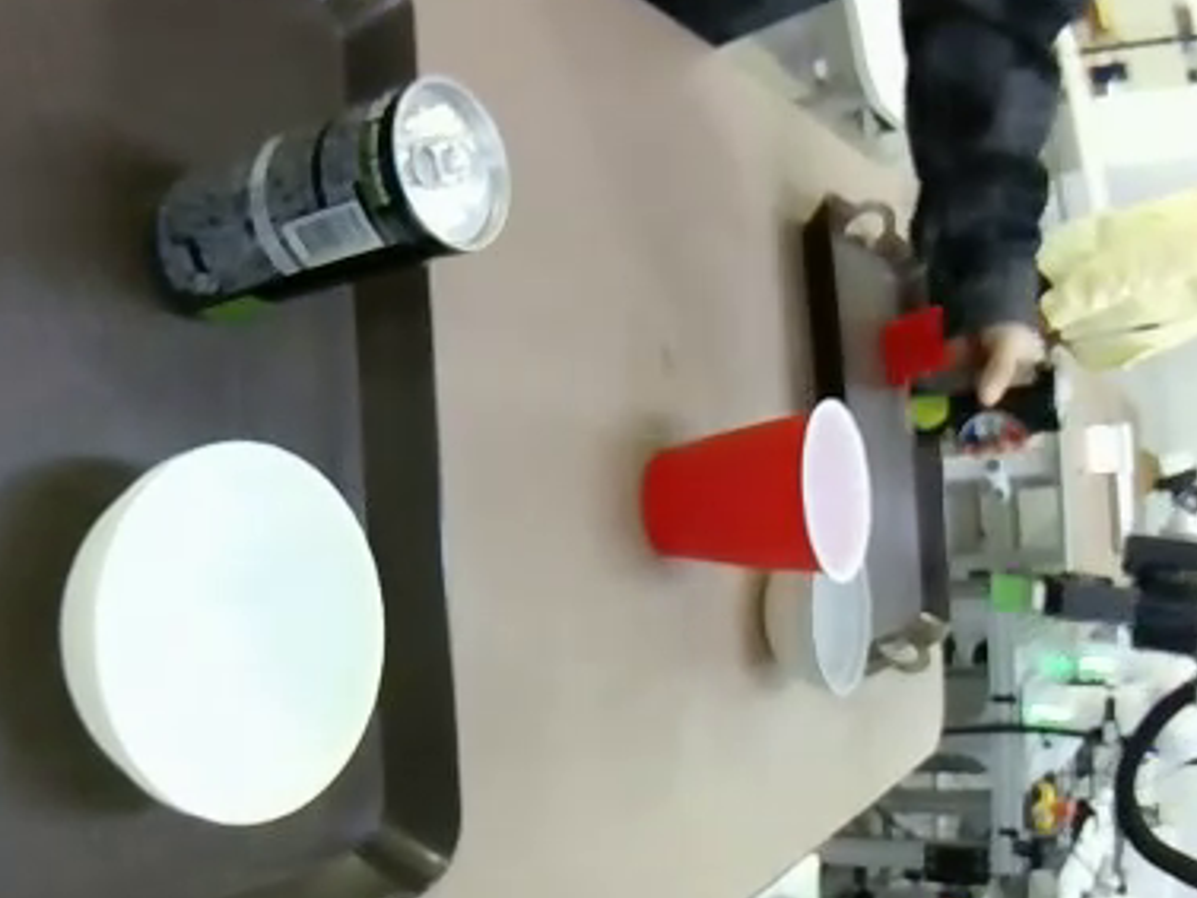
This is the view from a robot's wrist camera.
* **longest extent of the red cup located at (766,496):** 131 mm.
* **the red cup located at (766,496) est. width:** 78 mm.
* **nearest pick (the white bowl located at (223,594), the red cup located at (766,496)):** The white bowl.
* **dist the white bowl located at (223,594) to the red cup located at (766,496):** 346 mm.
